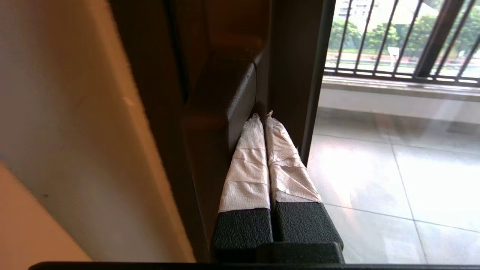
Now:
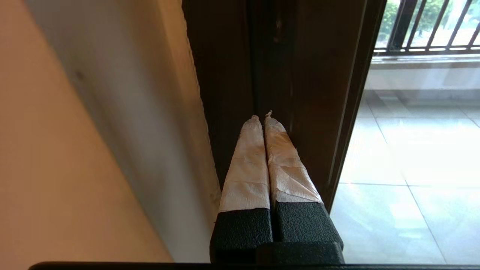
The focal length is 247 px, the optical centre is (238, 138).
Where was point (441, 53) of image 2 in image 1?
out of view
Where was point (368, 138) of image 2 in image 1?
[384, 167]
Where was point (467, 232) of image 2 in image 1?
out of view
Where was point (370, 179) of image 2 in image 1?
[377, 209]
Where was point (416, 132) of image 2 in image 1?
[437, 170]
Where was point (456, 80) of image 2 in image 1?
out of view
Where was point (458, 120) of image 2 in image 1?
out of view
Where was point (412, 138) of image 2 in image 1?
[432, 175]
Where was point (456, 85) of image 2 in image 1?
out of view
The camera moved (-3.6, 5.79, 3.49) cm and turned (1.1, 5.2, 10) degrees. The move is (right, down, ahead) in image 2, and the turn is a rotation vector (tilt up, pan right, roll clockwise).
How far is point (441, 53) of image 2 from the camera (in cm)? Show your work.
Match in image 1: out of view, so can't triangulate
Estimated depth ≈ 168.9 cm
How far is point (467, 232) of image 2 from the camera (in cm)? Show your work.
Match in image 1: out of view, so can't triangulate
Estimated depth ≈ 104.2 cm
